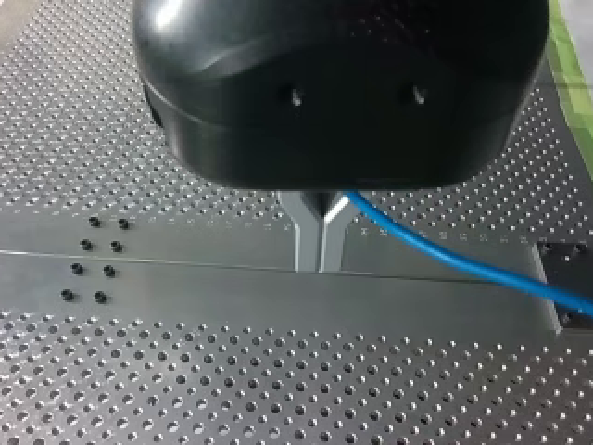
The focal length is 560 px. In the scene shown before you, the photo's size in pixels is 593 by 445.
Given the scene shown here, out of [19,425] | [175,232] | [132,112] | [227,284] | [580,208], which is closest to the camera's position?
[19,425]

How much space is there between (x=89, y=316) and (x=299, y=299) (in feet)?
0.628

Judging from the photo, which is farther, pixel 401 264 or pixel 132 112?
pixel 132 112

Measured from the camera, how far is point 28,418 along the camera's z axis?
438mm

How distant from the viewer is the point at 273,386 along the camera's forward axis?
0.465m

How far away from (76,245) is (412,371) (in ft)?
1.124

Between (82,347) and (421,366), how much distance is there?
0.963ft

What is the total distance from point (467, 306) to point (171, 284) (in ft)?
0.914

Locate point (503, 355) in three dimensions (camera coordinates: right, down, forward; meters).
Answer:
(0.180, 0.116, 0.497)

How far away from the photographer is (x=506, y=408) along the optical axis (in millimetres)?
464

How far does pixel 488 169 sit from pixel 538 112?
0.136 metres

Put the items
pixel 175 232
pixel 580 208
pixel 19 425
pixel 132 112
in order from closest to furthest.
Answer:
1. pixel 19 425
2. pixel 175 232
3. pixel 580 208
4. pixel 132 112

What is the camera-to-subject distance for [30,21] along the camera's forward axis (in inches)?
32.35

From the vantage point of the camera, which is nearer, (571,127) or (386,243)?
(386,243)

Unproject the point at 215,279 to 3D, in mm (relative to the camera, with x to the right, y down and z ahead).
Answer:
(-77, 54, 535)

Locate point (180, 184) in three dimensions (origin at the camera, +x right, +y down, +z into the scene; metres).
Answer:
(-0.128, -0.042, 0.618)

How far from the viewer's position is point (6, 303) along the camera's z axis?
1.661ft

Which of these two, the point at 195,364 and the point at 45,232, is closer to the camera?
the point at 195,364

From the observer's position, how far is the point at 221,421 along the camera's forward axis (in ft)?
1.454

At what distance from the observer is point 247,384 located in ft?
1.527

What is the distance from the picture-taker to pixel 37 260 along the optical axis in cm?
54.0

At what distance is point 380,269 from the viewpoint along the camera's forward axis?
21.76 inches

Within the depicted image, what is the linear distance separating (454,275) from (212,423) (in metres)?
0.270
